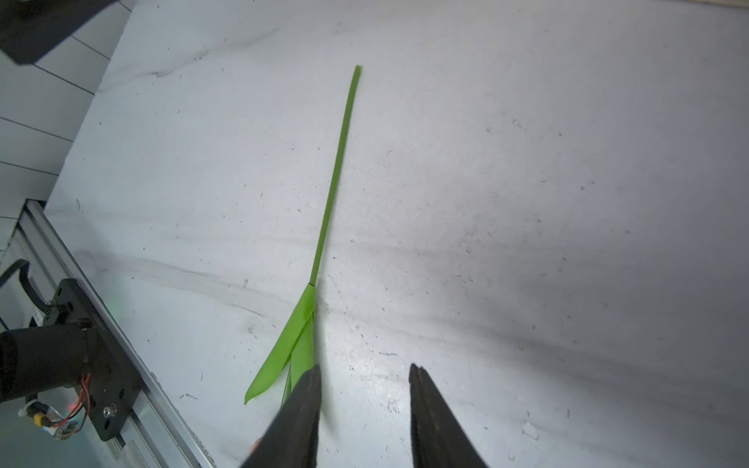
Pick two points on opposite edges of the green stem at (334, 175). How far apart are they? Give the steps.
True size: about 18.4 cm
Edges: (312, 285), (358, 65)
Size in pixels = sqrt((358 - 312)^2 + (285 - 65)^2) = 225 px
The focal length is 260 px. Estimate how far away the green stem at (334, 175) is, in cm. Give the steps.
Depth = focal length * true size / size in pixels = 260 * 18.4 / 225 = 21.3 cm
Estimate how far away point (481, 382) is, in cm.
16.3
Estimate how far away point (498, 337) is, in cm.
16.3
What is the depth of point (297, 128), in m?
0.249
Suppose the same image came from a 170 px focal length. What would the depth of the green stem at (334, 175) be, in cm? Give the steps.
Depth = focal length * true size / size in pixels = 170 * 18.4 / 225 = 13.9 cm
